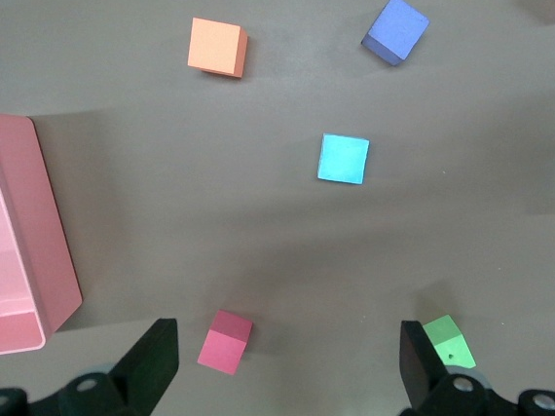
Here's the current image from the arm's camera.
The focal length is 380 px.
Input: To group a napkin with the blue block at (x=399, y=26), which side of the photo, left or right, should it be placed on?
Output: right
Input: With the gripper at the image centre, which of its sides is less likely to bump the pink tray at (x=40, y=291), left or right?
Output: right
